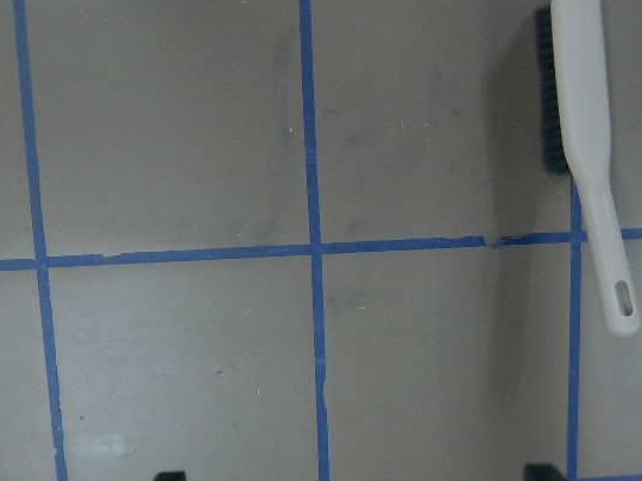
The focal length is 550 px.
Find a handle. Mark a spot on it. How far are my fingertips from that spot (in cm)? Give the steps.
Where the fingertips would meet: at (351, 480), depth ≈ 16.0 cm
Handle: at (605, 235), depth ≈ 43.1 cm
Ahead = object depth - fingertip depth = 43.1 - 16.0 = 27.1 cm
Right of the fingertips ≈ 22.0 cm
Down from the fingertips ≈ -9.4 cm
Distance = √(ahead² + right² + down²) = √(27.1² + 22.0² + (-9.4)²) = 36.1 cm
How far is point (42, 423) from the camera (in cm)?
50.6
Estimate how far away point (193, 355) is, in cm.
50.4
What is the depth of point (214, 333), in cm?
50.2
